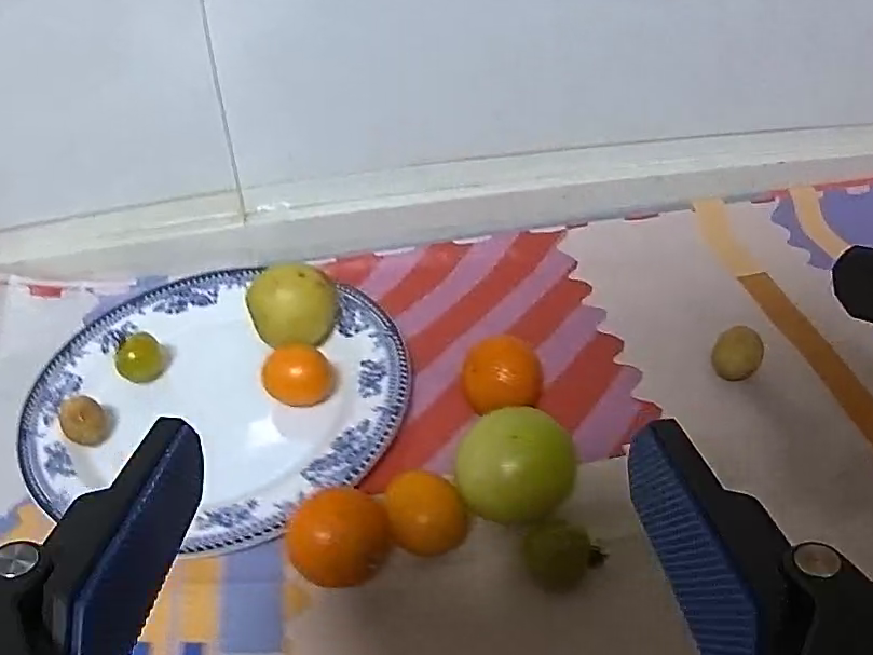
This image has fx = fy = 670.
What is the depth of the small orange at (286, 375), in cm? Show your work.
Actual span ≈ 3.7 cm
Edges: (260, 375), (335, 375)
Span in the image = 335 − 260 = 75 px
Depth = focal length × actual span ÷ span in the image = 670 × 3.7 ÷ 75 = 33.1 cm
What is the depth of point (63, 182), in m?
0.406
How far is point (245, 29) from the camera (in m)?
0.372
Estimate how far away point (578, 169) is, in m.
0.439
